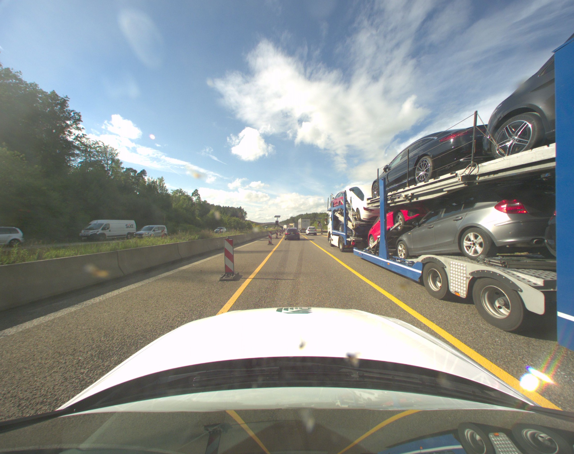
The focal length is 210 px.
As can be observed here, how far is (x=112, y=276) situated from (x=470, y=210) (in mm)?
9329

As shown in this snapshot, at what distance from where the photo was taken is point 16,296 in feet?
14.0

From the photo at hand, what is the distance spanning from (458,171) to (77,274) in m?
9.08

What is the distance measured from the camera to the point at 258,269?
7.65m

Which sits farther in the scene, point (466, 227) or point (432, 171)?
point (432, 171)

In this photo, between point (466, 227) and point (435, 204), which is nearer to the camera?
point (466, 227)

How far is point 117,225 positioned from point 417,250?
31.5 meters

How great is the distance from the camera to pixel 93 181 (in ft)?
96.4

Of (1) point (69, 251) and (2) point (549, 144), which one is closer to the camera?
(2) point (549, 144)

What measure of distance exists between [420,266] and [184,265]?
8189 millimetres

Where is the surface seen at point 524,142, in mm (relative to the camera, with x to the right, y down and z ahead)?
(3340, -1175, 3078)

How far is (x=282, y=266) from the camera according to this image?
8292 mm

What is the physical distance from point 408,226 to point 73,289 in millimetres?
9104

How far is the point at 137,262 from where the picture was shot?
765 centimetres

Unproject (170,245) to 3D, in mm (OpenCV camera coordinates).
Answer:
(-5481, 895, 9773)

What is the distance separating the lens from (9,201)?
762 inches

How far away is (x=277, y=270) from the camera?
7.56 meters

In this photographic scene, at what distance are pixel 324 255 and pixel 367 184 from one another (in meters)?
4.38

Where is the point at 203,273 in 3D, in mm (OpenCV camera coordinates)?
(-2841, 1516, 6956)

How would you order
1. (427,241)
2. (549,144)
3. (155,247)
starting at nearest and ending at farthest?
1. (549,144)
2. (427,241)
3. (155,247)

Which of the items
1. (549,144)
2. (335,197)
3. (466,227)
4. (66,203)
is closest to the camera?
(549,144)

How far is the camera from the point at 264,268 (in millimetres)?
7871

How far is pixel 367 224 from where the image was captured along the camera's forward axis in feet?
36.4
